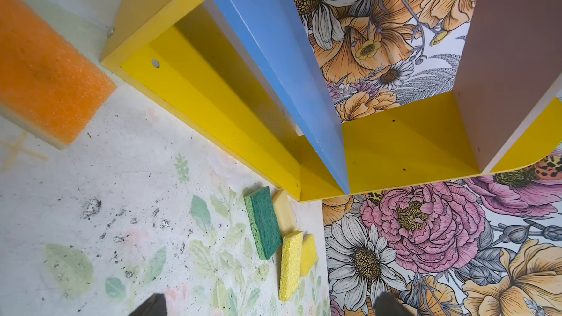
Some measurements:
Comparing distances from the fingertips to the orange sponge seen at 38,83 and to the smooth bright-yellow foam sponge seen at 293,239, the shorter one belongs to the orange sponge.
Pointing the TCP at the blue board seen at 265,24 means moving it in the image up.
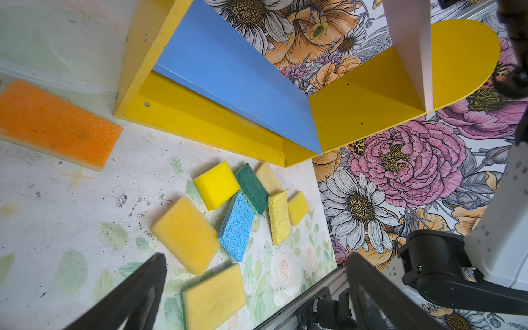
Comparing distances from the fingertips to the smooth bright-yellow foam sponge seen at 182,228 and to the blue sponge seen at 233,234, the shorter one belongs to the smooth bright-yellow foam sponge.
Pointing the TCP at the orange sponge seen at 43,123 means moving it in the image up.
